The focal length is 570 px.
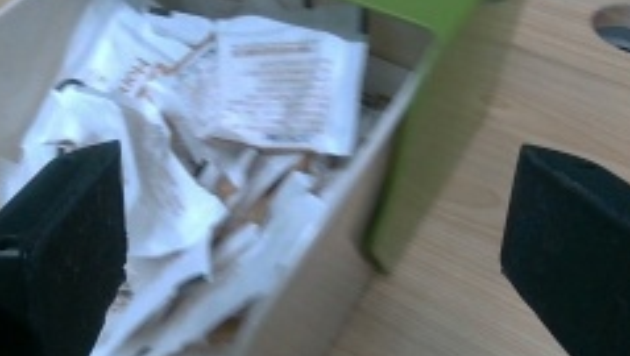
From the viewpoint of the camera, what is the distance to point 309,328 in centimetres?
18.5

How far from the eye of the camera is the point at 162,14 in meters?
0.222

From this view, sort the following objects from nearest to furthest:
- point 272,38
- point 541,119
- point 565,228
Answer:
point 565,228 → point 272,38 → point 541,119

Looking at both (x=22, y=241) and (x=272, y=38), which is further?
(x=272, y=38)

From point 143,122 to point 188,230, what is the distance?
0.050m

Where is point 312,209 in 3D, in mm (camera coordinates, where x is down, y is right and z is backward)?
(9, -1, -174)

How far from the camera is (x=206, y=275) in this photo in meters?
0.170

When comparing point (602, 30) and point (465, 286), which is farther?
point (602, 30)

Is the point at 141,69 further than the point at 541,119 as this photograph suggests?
No

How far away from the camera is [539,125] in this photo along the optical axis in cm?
30.8

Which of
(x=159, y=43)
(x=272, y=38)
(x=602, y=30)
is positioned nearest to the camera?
(x=272, y=38)

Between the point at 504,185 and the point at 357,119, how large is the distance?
131mm

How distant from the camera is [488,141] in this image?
301mm

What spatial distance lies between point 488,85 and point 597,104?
0.078 m

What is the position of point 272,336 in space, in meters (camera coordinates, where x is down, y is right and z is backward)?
(0.041, -0.011, -0.151)

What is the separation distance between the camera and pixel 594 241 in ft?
0.273

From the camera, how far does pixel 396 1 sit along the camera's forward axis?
0.535 feet

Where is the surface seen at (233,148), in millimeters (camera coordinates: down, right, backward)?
(-10, -29, -197)

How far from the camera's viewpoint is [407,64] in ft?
0.620

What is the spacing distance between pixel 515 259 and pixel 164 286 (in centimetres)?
10.6

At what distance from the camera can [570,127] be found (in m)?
0.308

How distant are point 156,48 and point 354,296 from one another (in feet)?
0.412
